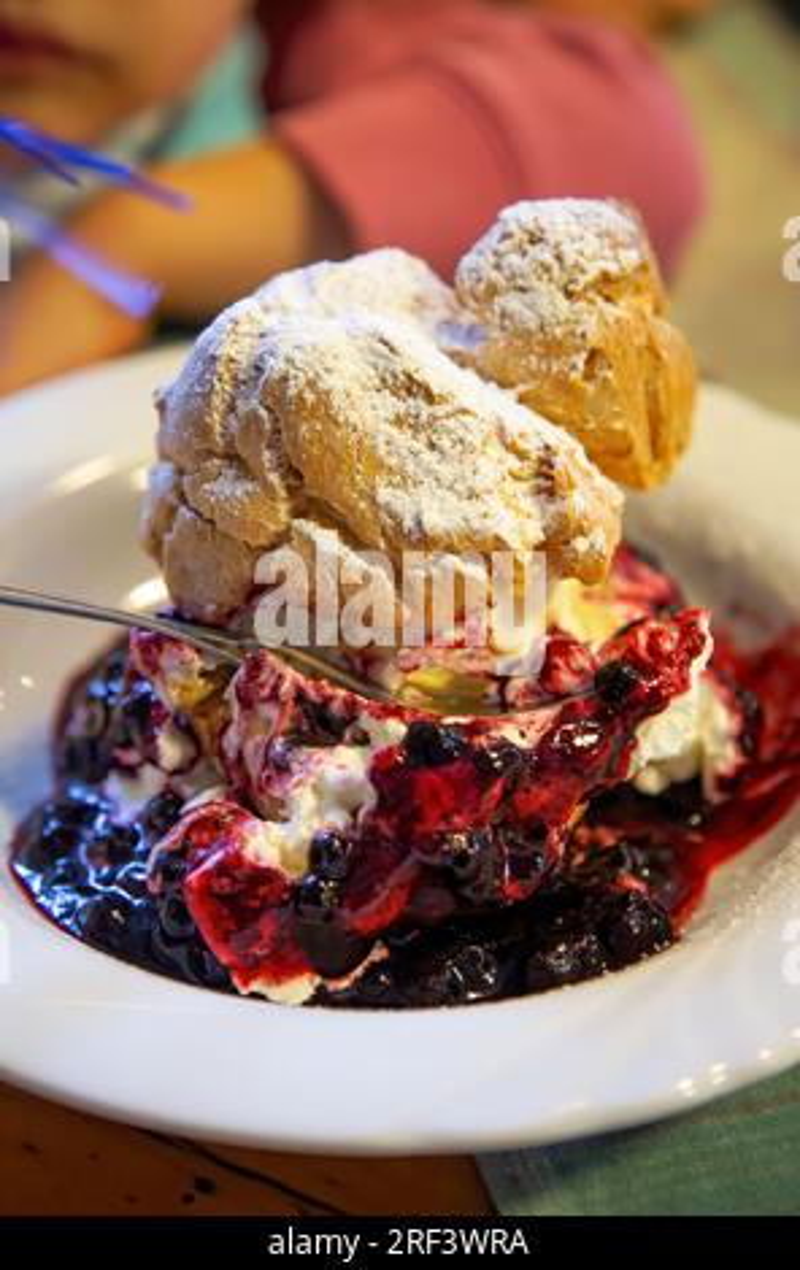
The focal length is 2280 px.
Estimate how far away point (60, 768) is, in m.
0.39
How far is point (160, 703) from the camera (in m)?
0.37
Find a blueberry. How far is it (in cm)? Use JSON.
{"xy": [633, 928], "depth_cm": 34.4}
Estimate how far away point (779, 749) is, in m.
0.39
